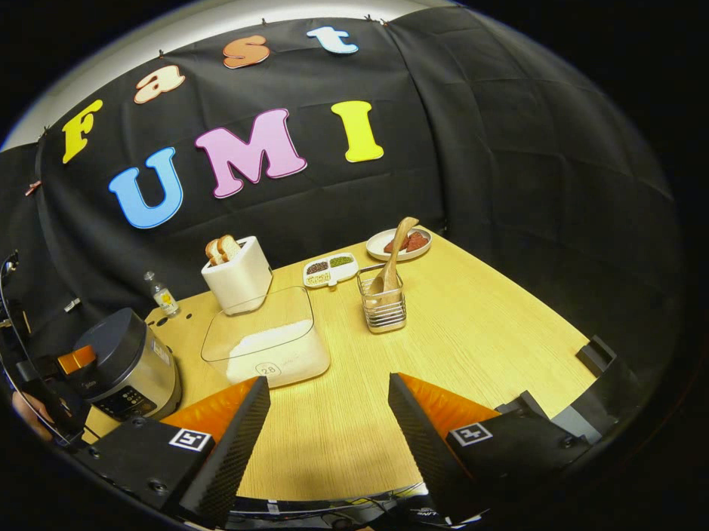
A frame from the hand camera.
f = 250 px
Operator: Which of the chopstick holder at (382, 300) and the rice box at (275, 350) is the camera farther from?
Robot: The chopstick holder.
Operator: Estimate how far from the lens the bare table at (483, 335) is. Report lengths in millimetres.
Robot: 345 mm.
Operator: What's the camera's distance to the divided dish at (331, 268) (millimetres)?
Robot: 683 mm.
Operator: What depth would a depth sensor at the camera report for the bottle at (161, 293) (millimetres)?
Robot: 594 mm.
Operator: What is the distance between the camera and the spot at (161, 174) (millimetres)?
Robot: 598 mm.
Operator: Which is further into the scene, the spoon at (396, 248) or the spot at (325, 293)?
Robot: The spot at (325, 293).
